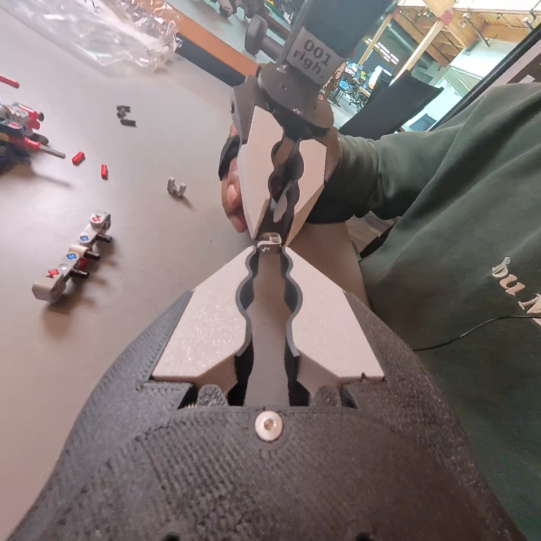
Q: Are the camera and the spot at pixel (385, 201) separated by more than 63 centimeters? Write 1 for yes and 0 for no.
A: 0
Q: Are the camera and the spot at pixel (214, 383) separated by more than 5 centimeters? Write 1 for yes and 0 for no.
A: 1
Q: Are the camera and the spot at pixel (62, 236) separated by more than 40 centimeters? Write 1 for yes and 0 for no.
A: 0
Q: Are the camera and the spot at pixel (465, 8) separated by more than 900 centimeters? Write 1 for yes and 0 for no.
A: 0
Q: Are the camera and the spot at pixel (166, 91) separated by more than 90 centimeters? Write 1 for yes and 0 for no.
A: 0
Q: Are the camera and the spot at pixel (155, 91) separated by more than 20 centimeters? Write 1 for yes and 0 for no.
A: 1
Q: Estimate the real-world distance between the spot at pixel (465, 8) and the spot at pixel (166, 91).
A: Straight line: 698.4 centimeters.
Q: I'd like to know the distance between the spot at pixel (385, 201) and the spot at pixel (62, 236).
A: 40.4 centimeters
